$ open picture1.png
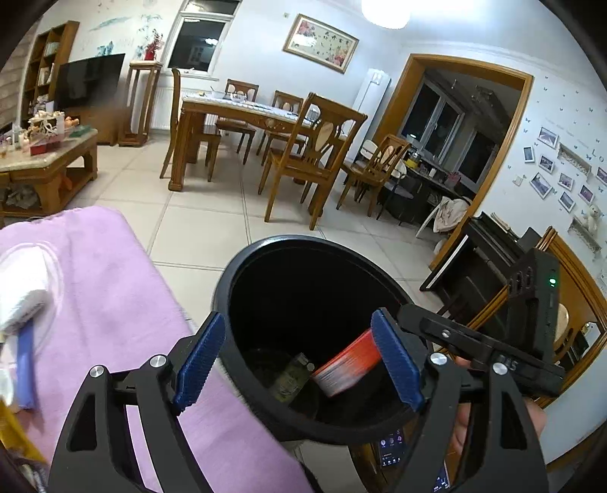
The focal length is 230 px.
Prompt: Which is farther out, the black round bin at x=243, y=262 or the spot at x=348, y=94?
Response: The spot at x=348, y=94

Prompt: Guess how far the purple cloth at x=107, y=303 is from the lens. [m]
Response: Approximately 0.16 meters

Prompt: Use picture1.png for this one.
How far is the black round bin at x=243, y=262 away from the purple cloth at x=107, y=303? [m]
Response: Approximately 0.16 meters

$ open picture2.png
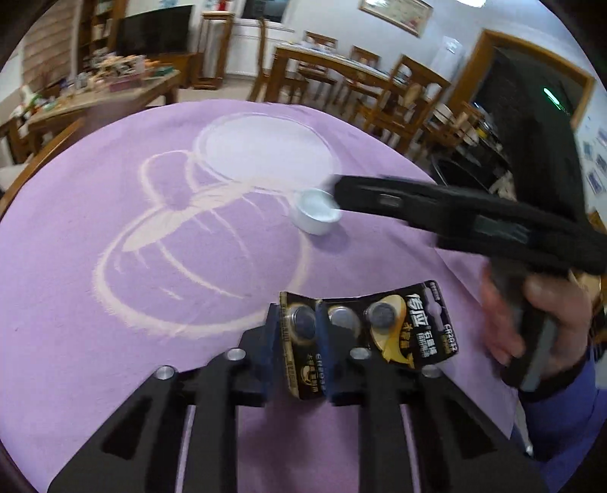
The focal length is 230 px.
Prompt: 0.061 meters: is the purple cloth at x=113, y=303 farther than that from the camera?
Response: Yes

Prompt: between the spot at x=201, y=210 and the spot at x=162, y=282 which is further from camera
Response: The spot at x=201, y=210

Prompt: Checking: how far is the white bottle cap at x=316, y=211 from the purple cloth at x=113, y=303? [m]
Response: Approximately 0.16 meters

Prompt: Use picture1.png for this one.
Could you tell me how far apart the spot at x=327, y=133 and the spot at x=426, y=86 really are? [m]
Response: Approximately 3.45 meters

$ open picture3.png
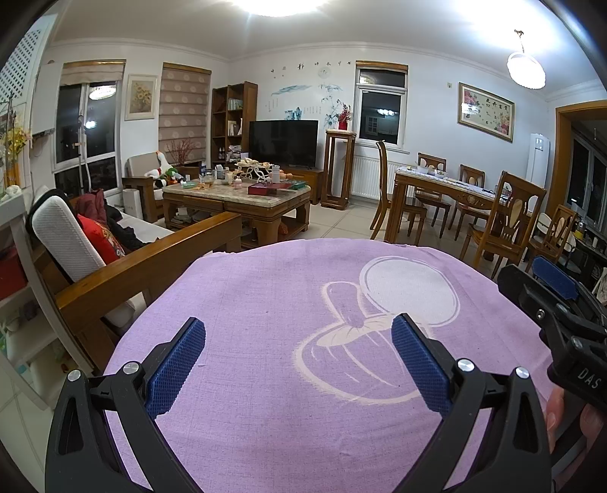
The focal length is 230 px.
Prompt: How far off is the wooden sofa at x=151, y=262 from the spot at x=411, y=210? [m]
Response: Approximately 2.24 meters

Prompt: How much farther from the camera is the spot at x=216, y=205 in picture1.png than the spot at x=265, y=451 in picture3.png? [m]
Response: 1.63 meters

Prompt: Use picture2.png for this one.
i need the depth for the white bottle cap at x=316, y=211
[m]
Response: Approximately 0.17 meters

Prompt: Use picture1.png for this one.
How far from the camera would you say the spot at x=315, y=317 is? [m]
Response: Approximately 0.40 meters

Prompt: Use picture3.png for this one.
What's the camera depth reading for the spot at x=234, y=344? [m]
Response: Approximately 0.24 meters

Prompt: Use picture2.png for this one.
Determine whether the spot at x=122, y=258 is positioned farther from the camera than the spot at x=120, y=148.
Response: No

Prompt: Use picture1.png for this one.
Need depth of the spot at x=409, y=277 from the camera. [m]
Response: Approximately 1.97 meters

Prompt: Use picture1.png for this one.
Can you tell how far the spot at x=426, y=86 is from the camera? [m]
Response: Approximately 3.00 meters

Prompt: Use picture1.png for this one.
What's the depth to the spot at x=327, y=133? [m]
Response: Approximately 1.48 meters

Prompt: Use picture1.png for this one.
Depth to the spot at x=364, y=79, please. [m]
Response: Approximately 2.77 meters

